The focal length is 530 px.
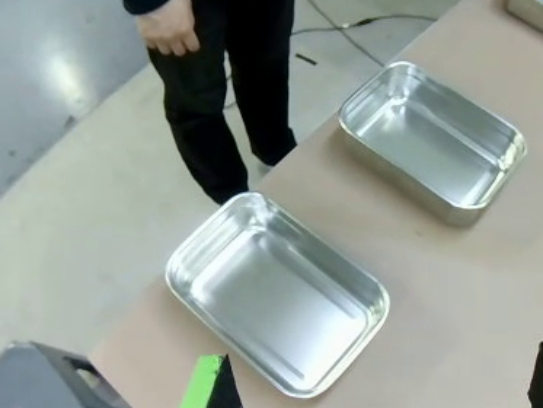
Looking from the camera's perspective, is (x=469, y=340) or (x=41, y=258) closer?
(x=469, y=340)

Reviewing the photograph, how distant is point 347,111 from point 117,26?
1.789 meters

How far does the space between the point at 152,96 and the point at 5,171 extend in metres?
0.610

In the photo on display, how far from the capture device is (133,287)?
1529 millimetres

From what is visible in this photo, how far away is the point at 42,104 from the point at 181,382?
5.656 ft

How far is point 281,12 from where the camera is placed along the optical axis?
105.5cm

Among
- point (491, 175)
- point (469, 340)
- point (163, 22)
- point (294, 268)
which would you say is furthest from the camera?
point (163, 22)

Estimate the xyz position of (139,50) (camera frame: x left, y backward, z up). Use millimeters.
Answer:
(528, -1973, 596)

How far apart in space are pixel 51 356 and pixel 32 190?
0.889 m

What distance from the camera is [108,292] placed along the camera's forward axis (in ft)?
5.019

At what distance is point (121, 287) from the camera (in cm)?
153.2

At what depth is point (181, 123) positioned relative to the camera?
1.216m

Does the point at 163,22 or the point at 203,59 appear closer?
the point at 163,22

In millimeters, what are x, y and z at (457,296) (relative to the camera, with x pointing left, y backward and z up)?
(-183, -493, -92)

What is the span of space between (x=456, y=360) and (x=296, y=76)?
1.488 meters

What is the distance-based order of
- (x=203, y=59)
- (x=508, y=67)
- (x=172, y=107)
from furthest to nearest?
(x=172, y=107)
(x=203, y=59)
(x=508, y=67)

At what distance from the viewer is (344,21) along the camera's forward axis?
1.934 meters

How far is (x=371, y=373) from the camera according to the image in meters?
0.465

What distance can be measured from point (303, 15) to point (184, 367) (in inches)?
68.47

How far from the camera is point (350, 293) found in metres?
0.497

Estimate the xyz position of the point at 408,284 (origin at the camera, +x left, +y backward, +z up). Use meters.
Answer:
(-0.134, -0.504, -0.080)

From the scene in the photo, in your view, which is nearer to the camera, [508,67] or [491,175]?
[491,175]

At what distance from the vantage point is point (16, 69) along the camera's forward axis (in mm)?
2015
